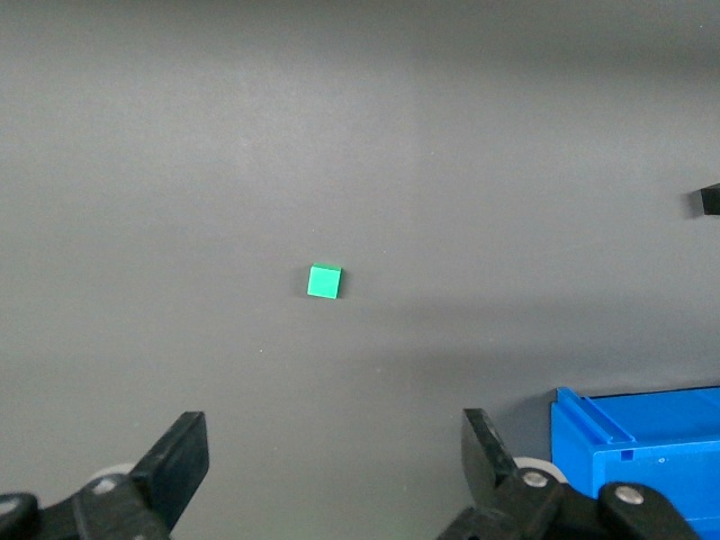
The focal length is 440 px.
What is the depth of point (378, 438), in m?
0.609
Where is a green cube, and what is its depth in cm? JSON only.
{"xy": [323, 284], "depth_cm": 55.5}
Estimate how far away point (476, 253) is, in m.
0.569
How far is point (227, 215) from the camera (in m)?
0.560
